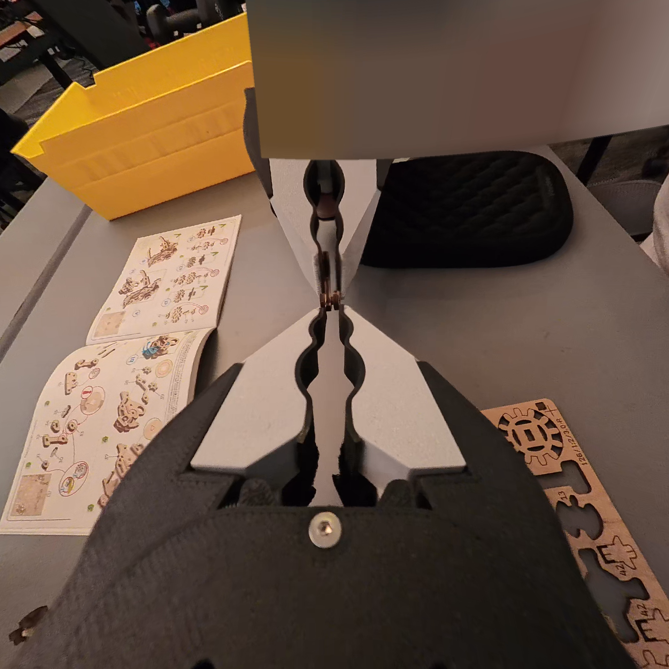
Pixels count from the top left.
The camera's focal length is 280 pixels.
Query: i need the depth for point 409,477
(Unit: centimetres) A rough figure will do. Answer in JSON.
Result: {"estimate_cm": 6}
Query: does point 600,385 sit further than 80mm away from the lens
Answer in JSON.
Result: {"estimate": true}
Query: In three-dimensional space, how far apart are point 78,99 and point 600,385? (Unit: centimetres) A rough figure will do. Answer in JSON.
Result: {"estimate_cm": 69}
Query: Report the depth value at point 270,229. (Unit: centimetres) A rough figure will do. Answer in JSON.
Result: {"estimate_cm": 30}
